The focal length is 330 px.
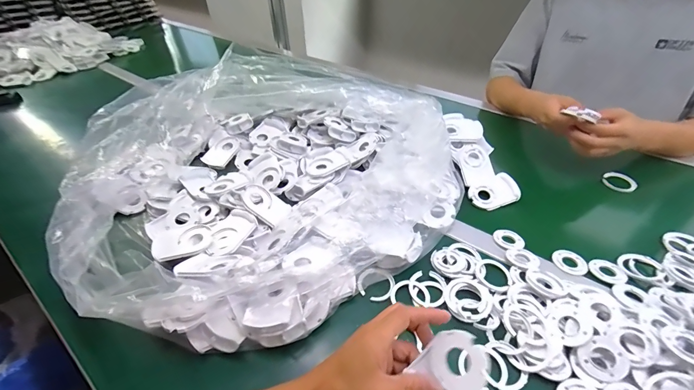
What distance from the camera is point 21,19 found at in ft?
4.386

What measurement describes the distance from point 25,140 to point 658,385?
1284 millimetres

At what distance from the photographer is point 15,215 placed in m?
0.621

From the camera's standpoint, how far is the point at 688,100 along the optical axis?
2.166 ft

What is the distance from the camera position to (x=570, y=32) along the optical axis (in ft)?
2.393

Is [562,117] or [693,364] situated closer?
[693,364]

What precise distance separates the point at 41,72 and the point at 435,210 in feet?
4.488

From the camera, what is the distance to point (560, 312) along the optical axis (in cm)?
39.2

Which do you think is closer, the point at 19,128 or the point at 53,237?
the point at 53,237

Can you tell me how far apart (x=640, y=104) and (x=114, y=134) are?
1080 mm

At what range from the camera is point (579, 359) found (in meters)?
0.361

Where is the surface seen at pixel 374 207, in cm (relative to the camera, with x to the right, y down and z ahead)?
(4.1, 1.9, 48.8)

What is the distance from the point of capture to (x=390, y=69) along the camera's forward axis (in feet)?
6.164

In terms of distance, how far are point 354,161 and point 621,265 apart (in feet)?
1.459

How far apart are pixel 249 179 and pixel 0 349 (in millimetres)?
1151

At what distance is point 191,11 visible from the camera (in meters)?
2.220

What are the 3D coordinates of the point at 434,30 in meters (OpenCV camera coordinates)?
(0.474, -0.893, 1.766)

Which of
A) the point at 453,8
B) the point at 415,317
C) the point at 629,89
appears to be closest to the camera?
the point at 415,317

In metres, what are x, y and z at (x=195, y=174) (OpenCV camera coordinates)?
(-0.298, -0.041, 0.644)

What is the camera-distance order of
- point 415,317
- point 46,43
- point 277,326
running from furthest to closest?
point 46,43 > point 277,326 > point 415,317

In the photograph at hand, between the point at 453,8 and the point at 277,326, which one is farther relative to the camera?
the point at 453,8

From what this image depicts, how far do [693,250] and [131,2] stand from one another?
255.3cm

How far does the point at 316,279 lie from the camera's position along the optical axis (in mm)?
410
